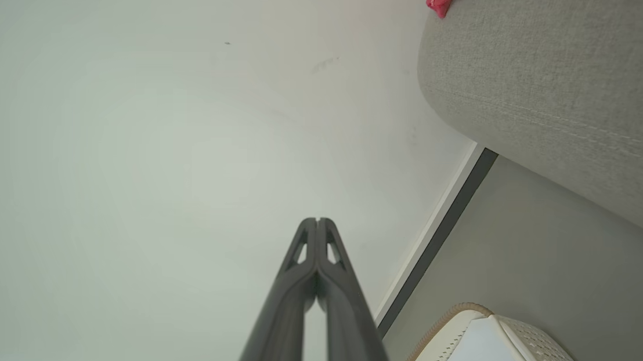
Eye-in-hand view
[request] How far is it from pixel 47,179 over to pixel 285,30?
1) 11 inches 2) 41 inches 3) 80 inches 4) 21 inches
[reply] 4)
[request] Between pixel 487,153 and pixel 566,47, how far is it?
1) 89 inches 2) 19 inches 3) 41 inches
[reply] 2)
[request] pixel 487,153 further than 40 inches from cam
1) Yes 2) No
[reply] 2)
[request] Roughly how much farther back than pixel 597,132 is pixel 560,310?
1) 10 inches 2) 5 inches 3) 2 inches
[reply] 1)
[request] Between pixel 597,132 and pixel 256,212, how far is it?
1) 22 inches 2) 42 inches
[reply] 1)
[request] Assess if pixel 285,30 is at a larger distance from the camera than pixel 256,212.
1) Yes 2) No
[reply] 2)
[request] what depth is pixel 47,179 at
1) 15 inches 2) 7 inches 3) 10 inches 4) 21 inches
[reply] 4)
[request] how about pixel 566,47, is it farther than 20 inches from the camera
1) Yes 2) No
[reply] 2)
